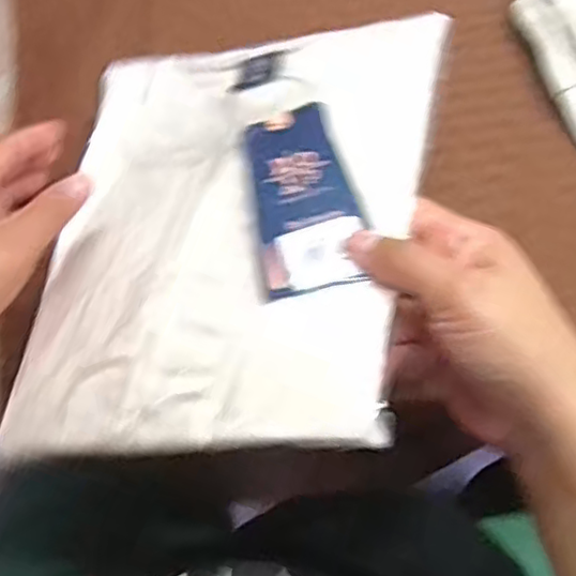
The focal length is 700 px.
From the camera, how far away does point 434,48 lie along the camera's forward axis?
364mm

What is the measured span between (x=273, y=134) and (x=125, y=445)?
165 millimetres

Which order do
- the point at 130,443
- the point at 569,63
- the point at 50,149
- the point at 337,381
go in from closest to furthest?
the point at 337,381 → the point at 130,443 → the point at 50,149 → the point at 569,63

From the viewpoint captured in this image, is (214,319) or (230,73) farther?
(230,73)

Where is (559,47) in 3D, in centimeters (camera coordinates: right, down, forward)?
(17.3, -15.4, 43.7)

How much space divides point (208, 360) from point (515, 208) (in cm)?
22.6

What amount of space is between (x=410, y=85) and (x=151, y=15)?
0.220m

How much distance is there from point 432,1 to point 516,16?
0.065 meters

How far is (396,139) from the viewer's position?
32.9cm

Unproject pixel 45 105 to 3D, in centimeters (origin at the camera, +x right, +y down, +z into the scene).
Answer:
(-15.7, -11.8, 45.3)

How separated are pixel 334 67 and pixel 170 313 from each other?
163mm

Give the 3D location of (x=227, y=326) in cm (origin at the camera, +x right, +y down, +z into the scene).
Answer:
(-2.5, 1.6, 29.6)

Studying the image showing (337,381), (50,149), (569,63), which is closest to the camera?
(337,381)

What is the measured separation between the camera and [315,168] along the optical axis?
1.077ft

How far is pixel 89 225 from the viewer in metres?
0.395

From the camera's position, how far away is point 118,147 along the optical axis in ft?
1.384

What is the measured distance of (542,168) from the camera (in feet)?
1.400

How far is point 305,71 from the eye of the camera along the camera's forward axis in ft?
1.261

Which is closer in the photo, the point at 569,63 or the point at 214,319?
the point at 214,319

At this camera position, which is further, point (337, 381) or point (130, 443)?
point (130, 443)

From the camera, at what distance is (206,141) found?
388mm

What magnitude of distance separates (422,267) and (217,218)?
111 mm

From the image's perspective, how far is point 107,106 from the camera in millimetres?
436
